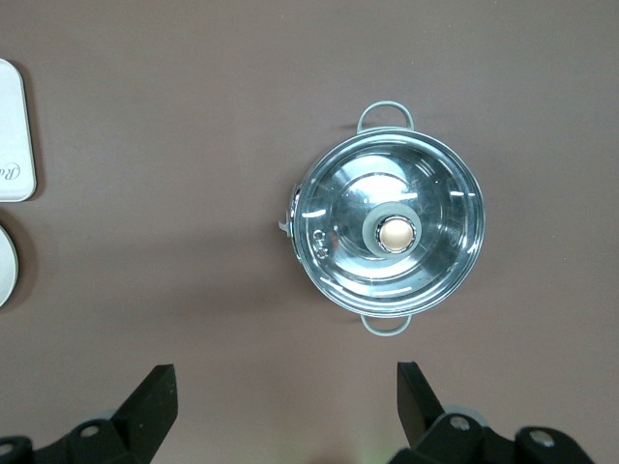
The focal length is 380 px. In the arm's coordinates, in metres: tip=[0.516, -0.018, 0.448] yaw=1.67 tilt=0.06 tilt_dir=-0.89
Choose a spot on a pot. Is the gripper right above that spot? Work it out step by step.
Pot: pixel (383, 224)
Going straight down, the gripper lands at: (314, 237)
Offset right in the picture ≈ 0.081 m
Offset up in the picture ≈ 0.029 m
Picture right, in the arm's axes = (cos(yaw), sin(yaw)) = (cos(1.67), sin(1.67)) = (-0.099, 0.995)
Picture up, in the arm's axes = (-sin(yaw), cos(yaw)) = (-0.995, -0.099)
Move = offset right × picture right + offset up × picture up = 0.081 × (-0.099, 0.995) + 0.029 × (-0.995, -0.099) = (-0.037, 0.078) m
New position = tip + move = (0.516, -0.018) + (-0.037, 0.078) = (0.479, 0.060) m
Length of the move = √((-0.037)² + 0.078²) = 0.086 m
Lined up (within 0.02 m)? 0.086 ≥ 0.02, so no
